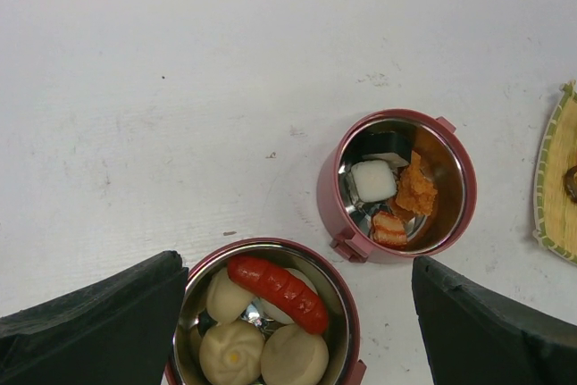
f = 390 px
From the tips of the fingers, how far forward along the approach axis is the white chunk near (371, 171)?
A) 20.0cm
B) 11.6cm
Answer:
A
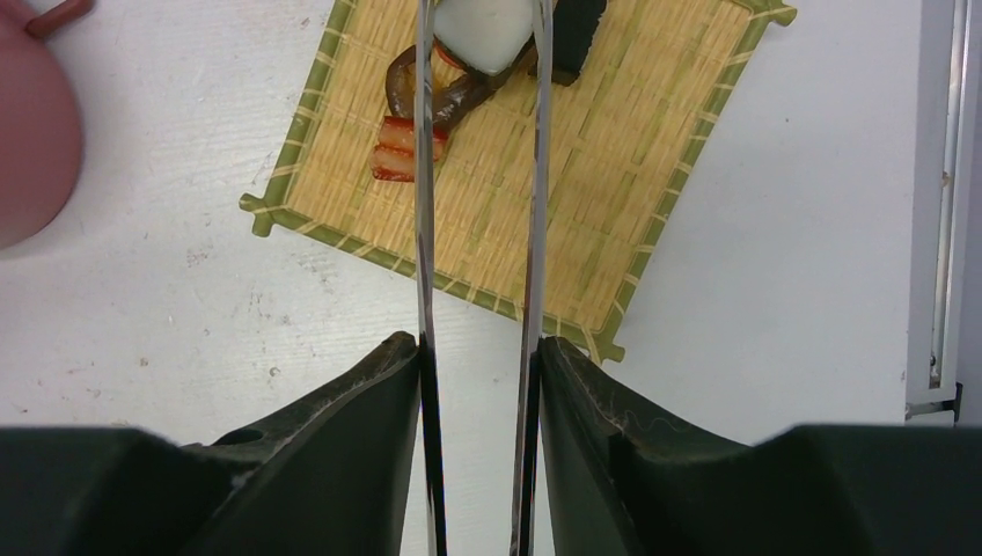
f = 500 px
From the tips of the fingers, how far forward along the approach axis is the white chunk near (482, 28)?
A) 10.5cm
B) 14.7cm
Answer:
B
